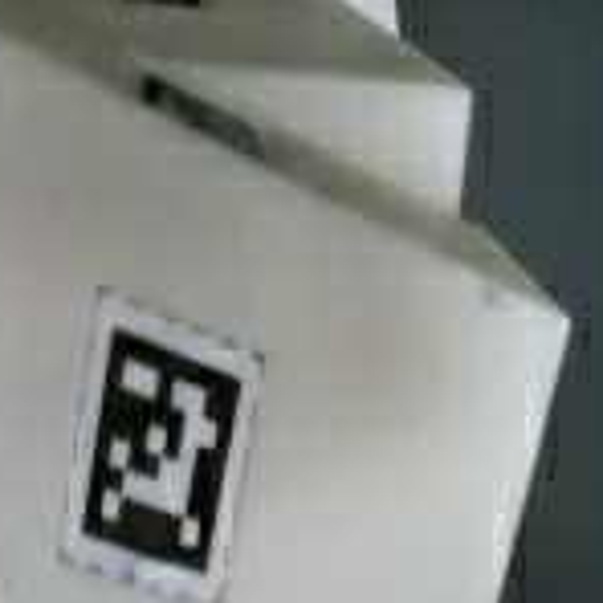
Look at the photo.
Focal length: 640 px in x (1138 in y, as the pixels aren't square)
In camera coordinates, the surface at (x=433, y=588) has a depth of 4.2 inches.
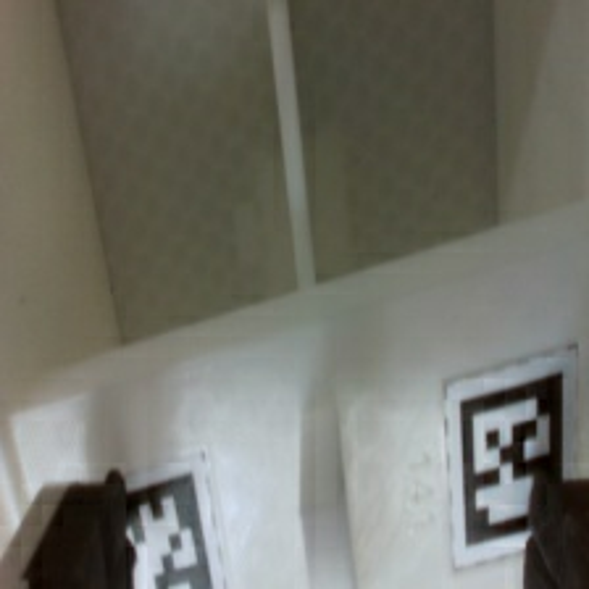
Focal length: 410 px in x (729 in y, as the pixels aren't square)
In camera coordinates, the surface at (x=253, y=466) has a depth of 3.4 inches.
